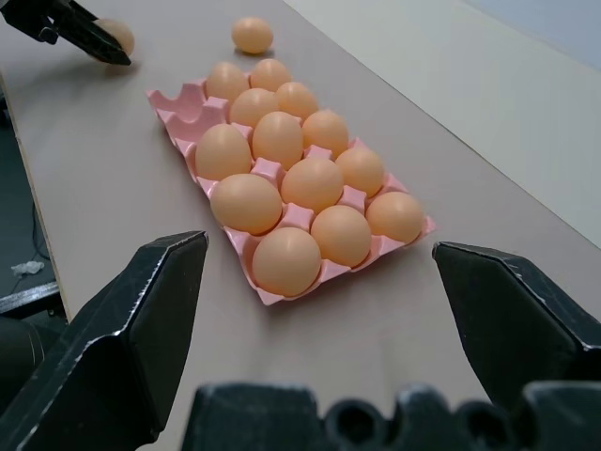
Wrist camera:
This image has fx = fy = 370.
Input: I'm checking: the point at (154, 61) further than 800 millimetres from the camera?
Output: No
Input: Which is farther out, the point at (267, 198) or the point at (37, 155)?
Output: The point at (37, 155)
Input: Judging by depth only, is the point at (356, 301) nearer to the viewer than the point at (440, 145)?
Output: Yes
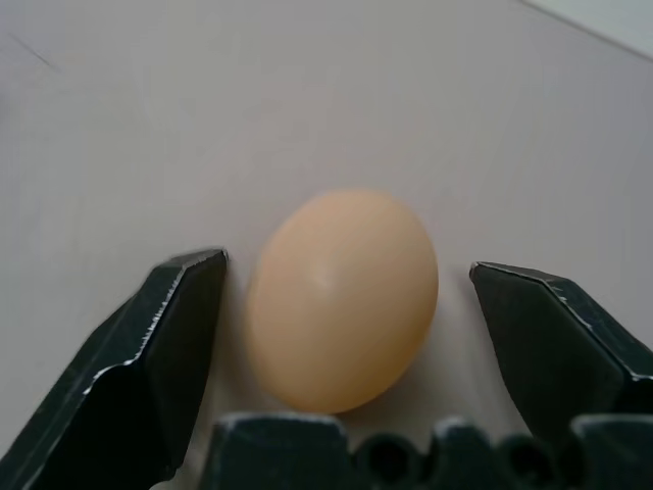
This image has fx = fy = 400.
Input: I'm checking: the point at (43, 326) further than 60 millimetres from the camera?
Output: Yes
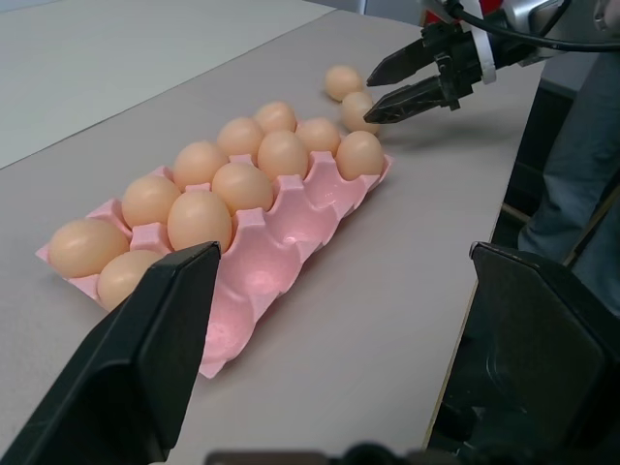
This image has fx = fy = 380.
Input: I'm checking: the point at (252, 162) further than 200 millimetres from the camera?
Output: Yes
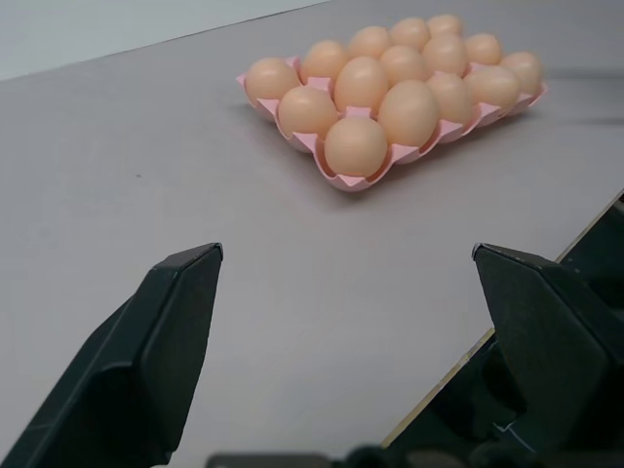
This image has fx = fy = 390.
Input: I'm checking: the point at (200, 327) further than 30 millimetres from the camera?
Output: Yes
